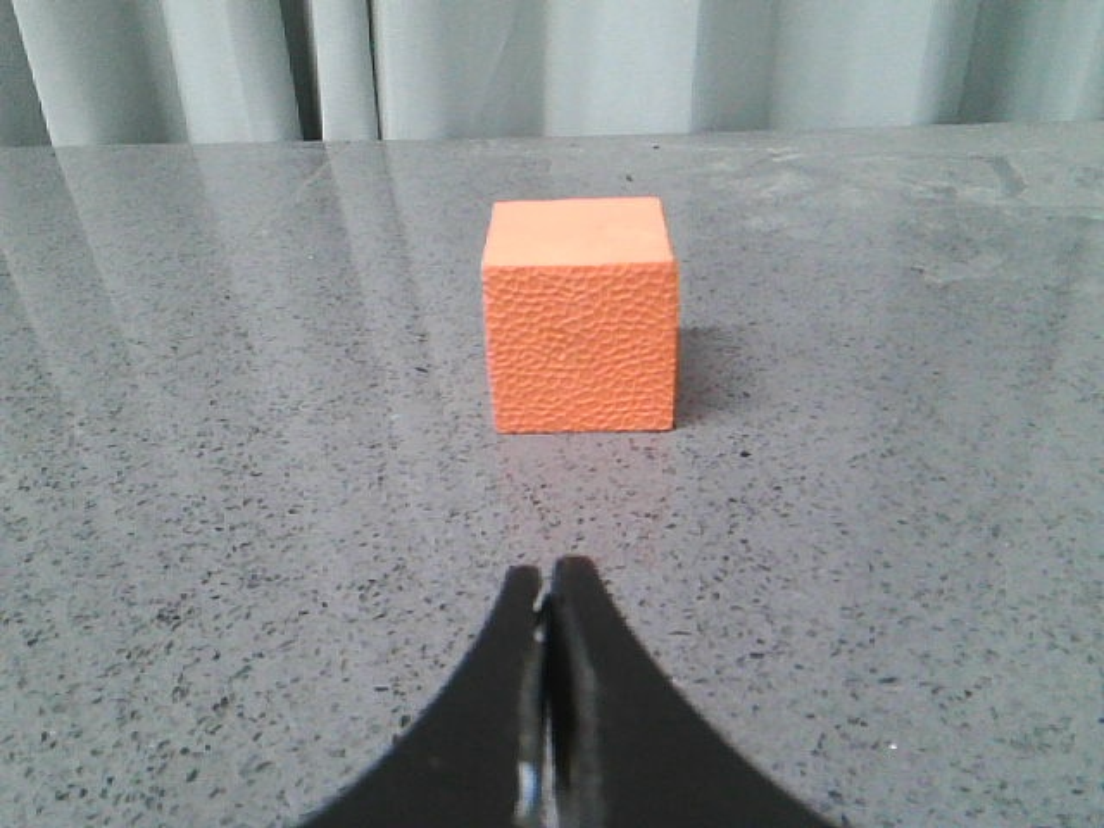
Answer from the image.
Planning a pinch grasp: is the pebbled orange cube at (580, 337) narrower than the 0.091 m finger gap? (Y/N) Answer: Y
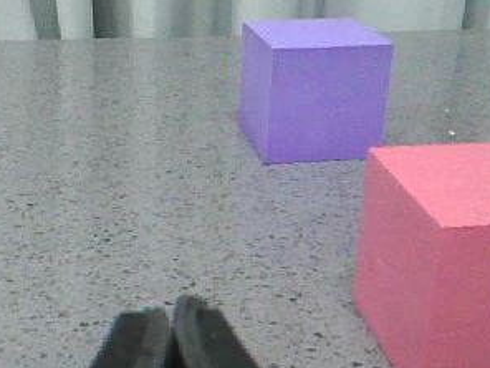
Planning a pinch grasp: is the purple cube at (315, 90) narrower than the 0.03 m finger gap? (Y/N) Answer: N
